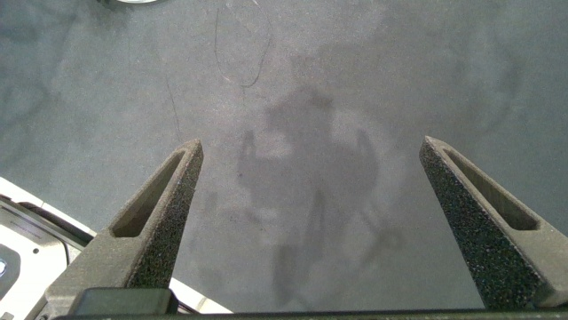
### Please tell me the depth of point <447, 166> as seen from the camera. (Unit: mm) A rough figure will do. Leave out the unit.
102

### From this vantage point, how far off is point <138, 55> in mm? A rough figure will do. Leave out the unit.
260

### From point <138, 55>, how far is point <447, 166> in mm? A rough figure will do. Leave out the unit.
267

